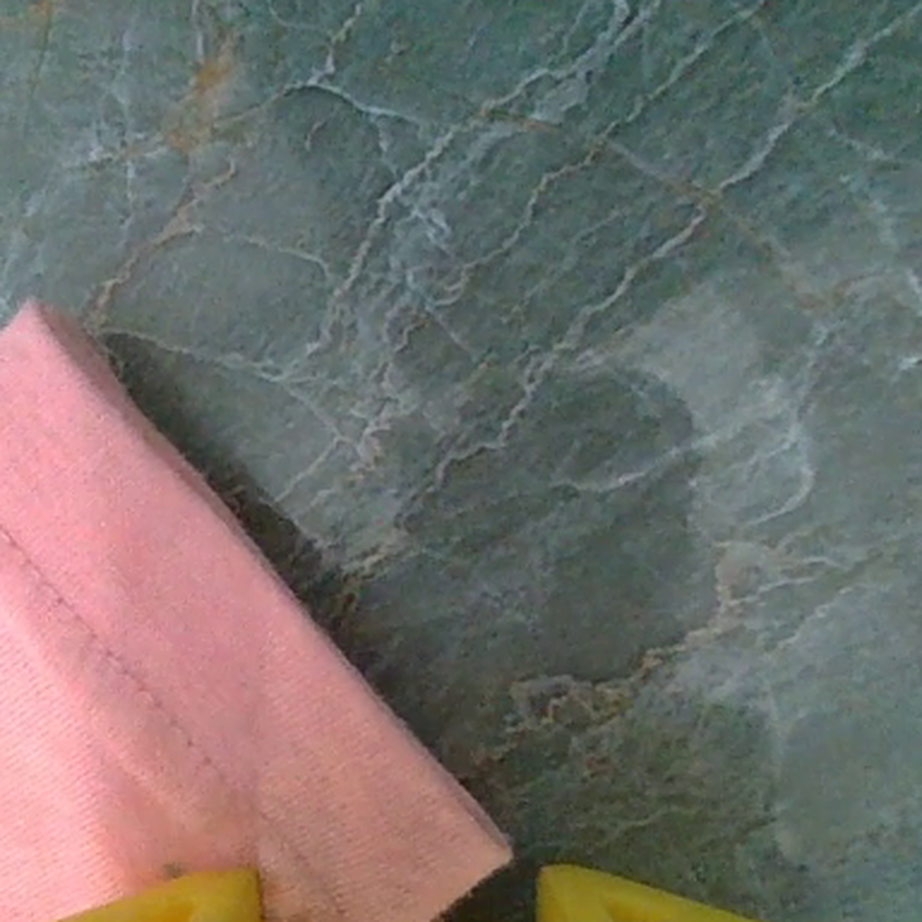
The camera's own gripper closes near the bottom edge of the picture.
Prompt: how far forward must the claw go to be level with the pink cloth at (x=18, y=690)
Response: 0.6 cm

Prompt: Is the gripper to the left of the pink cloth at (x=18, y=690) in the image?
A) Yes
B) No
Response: B

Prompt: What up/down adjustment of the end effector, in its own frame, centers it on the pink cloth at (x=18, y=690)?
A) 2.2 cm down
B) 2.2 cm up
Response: B

